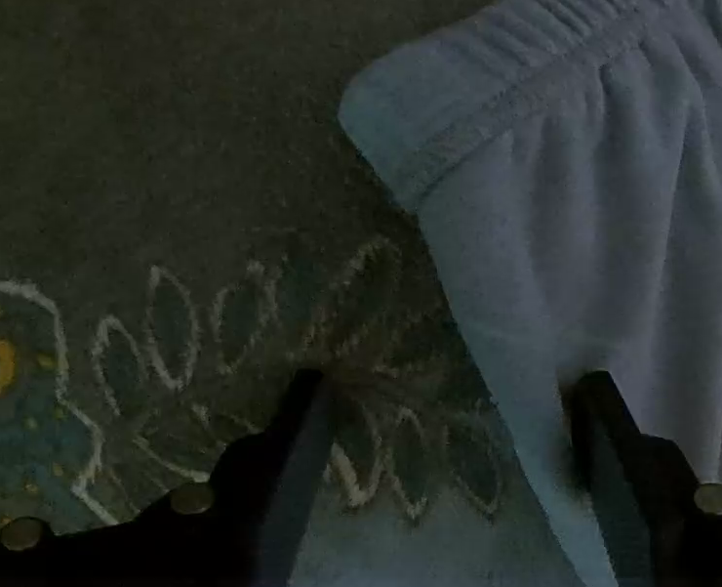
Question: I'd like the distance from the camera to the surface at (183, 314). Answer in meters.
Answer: 0.110 meters

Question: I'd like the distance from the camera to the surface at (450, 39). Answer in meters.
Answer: 0.109 meters

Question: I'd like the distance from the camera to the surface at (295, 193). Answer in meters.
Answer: 0.112 meters

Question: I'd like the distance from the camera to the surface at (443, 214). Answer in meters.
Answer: 0.112 meters

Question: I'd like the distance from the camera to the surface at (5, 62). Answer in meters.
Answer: 0.093 meters

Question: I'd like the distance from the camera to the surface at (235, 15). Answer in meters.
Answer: 0.104 meters

